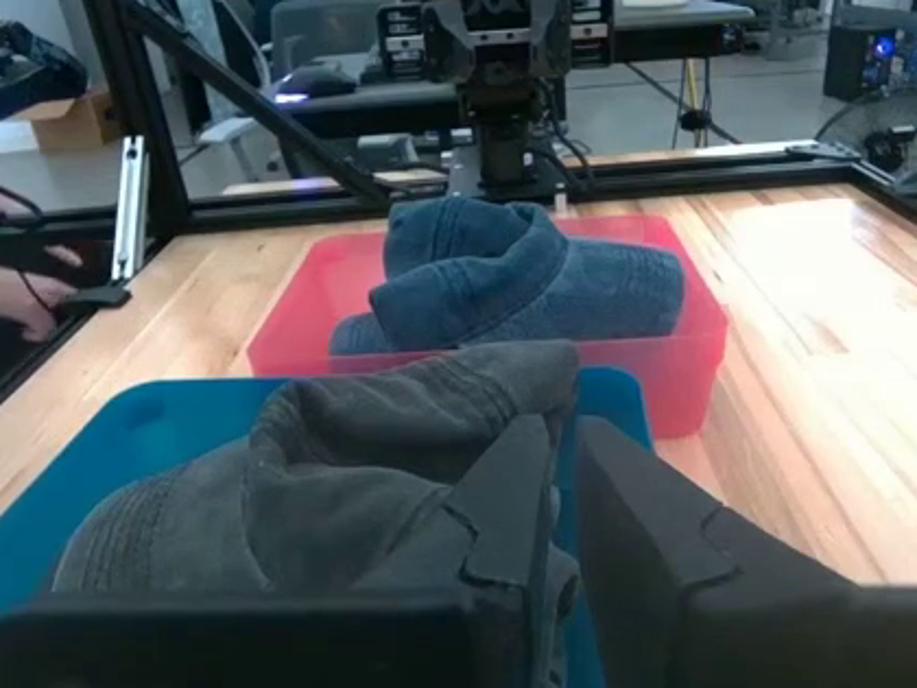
Operator: How far is the denim hat at (x=503, y=276) from my fingertips? Answer in a sentence.
Robot: That's about 0.286 m.
